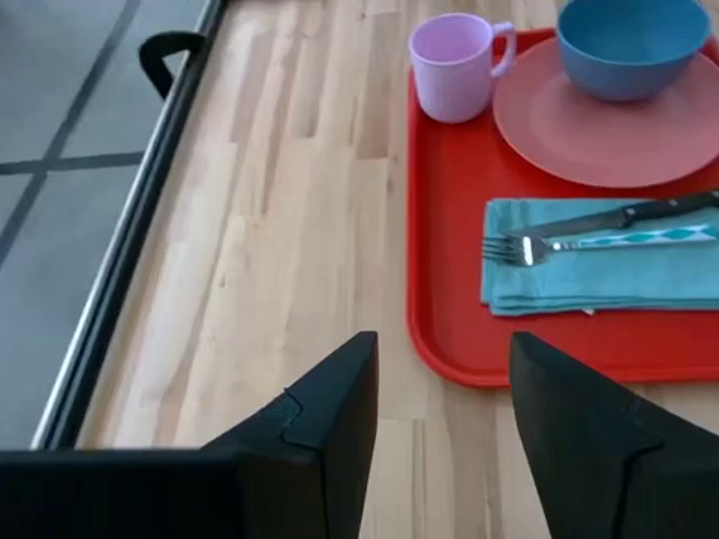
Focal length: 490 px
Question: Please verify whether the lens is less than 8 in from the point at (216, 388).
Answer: No.

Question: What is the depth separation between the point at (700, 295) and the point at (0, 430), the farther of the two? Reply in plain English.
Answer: From the viewpoint, the point at (0, 430) is farther than the point at (700, 295) by approximately 43.1 in.

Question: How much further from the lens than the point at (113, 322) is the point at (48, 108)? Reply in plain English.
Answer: The depth of the point at (48, 108) exceeds that of the point at (113, 322) by 69.3 in.

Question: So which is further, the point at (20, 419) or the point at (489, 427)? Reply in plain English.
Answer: Between the point at (489, 427) and the point at (20, 419), the one that lies farther from the camera is the point at (20, 419).

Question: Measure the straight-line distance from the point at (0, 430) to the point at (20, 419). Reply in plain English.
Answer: The actual distance between the point at (0, 430) and the point at (20, 419) is close to 2.2 in.

